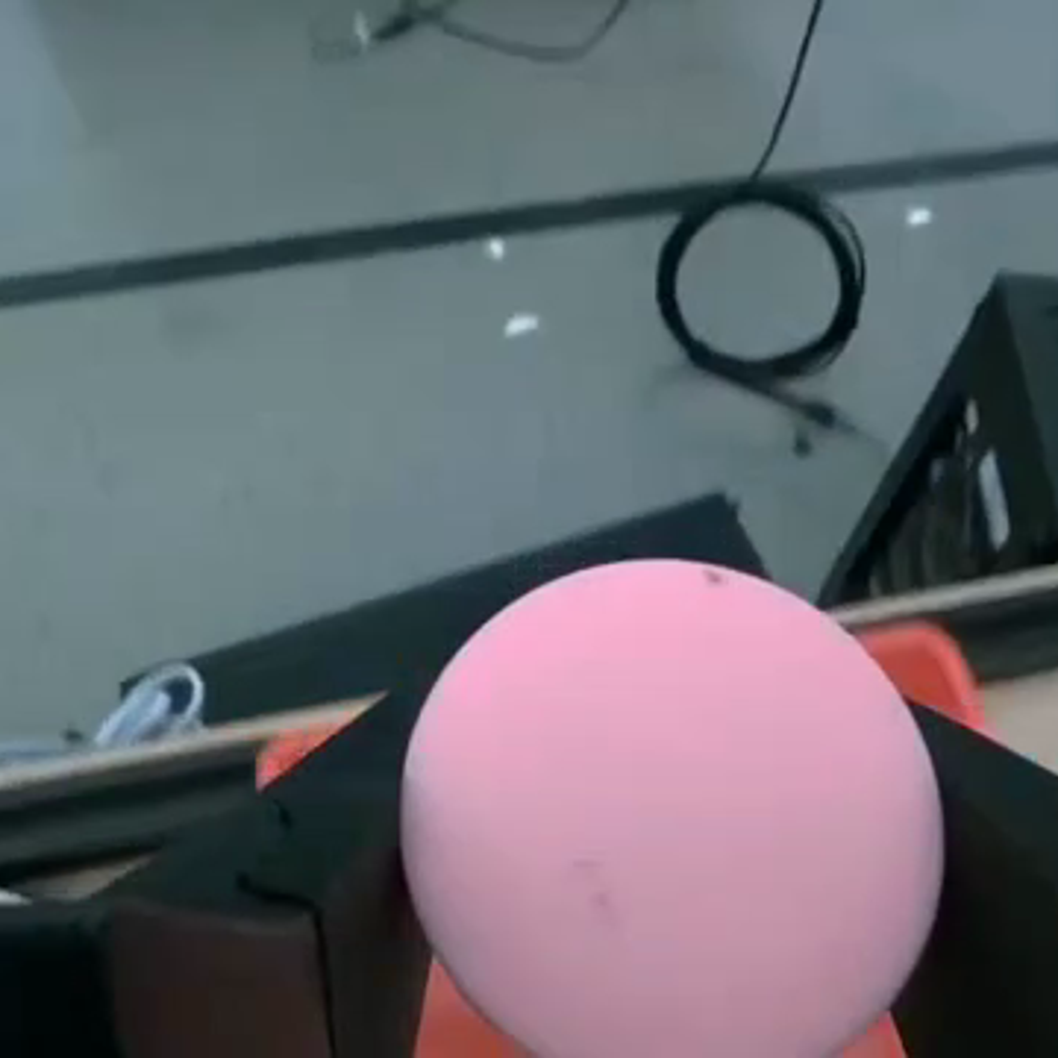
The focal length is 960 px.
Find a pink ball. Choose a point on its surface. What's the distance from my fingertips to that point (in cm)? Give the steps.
Where the fingertips would meet: pixel (634, 707), depth ~ 11.0 cm
Pink ball: pixel (671, 818), depth ~ 7.5 cm
Ahead = object depth - fingertip depth = 7.5 - 11.0 = -3.5 cm
Right of the fingertips ~ 0.0 cm
Down from the fingertips ~ 0.3 cm
Distance = sqrt(ahead**2 + right**2 + down**2) = sqrt((-3.5)**2 + 0.0**2 + 0.3**2) = 3.5 cm
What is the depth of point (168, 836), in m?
0.229
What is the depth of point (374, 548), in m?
1.256
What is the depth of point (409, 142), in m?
1.665
